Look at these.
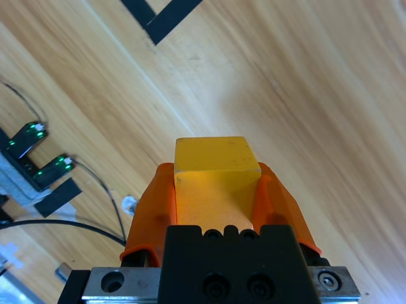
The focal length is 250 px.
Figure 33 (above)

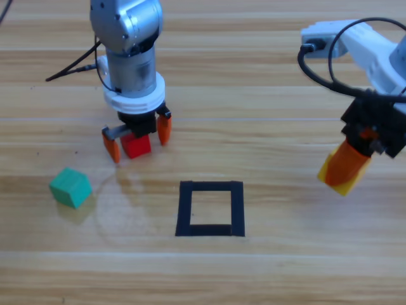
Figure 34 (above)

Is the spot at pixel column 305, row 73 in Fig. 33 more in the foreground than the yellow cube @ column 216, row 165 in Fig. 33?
No.
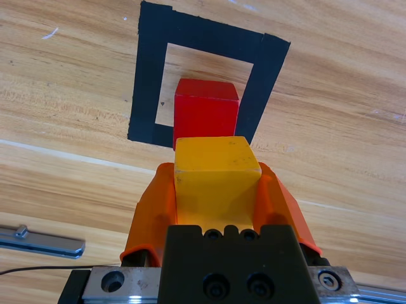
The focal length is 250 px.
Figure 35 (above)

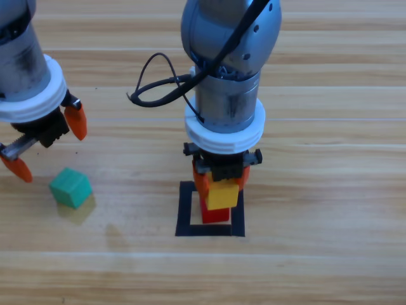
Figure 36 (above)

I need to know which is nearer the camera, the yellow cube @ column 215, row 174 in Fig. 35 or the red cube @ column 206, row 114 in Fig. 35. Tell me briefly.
The yellow cube is closer.
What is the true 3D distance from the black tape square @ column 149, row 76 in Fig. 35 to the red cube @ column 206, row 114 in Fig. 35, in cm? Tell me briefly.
They're about 6.1 centimetres apart.
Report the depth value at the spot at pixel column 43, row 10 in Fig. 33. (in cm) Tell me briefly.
I'd estimate 26.0 centimetres.
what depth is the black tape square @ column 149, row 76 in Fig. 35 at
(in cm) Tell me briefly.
18.3 centimetres from the camera.
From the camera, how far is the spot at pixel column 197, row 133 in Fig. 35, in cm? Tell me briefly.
Looks like 16.0 centimetres.
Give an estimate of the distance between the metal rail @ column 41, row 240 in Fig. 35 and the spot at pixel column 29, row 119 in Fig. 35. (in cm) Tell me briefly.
Close to 14.1 centimetres.
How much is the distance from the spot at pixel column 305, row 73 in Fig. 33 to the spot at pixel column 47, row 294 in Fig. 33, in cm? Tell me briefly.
Roughly 52.8 centimetres in a straight line.
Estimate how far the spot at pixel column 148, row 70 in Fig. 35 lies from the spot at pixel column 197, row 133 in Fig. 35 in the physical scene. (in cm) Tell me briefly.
It's about 6.3 centimetres.
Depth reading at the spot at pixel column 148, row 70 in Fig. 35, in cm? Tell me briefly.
Its depth is about 18.0 centimetres.
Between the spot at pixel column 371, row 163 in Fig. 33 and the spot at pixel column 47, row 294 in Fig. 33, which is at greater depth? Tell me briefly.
The spot at pixel column 47, row 294 in Fig. 33, by depth.
